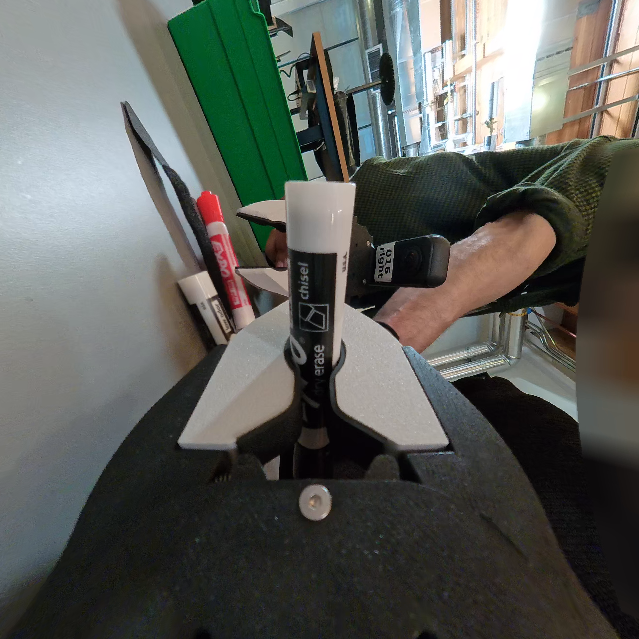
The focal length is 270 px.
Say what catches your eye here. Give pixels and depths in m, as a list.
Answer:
- red marker [224, 259]: 0.201 m
- black strap [186, 204]: 0.187 m
- black marker [316, 277]: 0.070 m
- green panel [238, 96]: 0.320 m
- dark green sleeve [542, 202]: 0.349 m
- grey bench [69, 207]: 0.106 m

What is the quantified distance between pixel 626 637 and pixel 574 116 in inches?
123.58

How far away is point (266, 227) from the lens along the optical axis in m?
0.403

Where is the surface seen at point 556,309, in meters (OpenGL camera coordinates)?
(2.647, 0.110, -2.993)

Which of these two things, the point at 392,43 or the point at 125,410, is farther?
the point at 392,43

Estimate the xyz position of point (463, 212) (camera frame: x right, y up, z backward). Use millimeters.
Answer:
(240, 178, -447)

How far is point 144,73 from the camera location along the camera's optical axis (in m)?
0.204

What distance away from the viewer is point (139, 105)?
184 millimetres

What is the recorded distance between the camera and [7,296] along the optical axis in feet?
0.255

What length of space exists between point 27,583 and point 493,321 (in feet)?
11.692

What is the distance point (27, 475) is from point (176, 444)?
4.5cm

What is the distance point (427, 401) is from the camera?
7.5cm

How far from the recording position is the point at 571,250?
35.6 centimetres

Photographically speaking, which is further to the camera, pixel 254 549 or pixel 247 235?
pixel 247 235

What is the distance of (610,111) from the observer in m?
2.246

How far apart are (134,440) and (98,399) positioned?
0.154 ft

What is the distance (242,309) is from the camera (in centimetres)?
20.8
